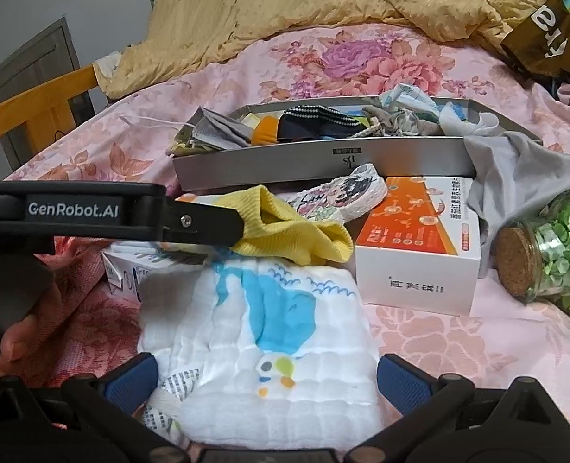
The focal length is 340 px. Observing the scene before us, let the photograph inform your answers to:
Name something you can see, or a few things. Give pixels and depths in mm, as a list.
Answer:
- orange-and-white box [416,257]: 186 mm
- white folded cloth [268,350]: 148 mm

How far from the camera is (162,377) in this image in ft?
0.392

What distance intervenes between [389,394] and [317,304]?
0.244 ft

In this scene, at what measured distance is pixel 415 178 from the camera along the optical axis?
0.277m

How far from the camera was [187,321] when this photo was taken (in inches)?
5.86

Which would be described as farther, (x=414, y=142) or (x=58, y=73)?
(x=58, y=73)

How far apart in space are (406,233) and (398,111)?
143 millimetres

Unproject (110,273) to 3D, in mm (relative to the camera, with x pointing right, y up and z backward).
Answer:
(-129, -28, -231)

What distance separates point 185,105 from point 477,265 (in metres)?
0.488

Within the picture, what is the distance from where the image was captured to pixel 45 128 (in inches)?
20.73

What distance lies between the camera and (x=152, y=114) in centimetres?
42.8

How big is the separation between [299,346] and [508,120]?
0.347 metres

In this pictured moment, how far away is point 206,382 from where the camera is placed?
119 mm

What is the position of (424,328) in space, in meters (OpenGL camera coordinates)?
(0.083, -0.055, -0.186)

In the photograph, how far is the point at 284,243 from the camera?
180 mm

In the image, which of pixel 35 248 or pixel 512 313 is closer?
pixel 35 248

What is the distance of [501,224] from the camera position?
0.202 metres
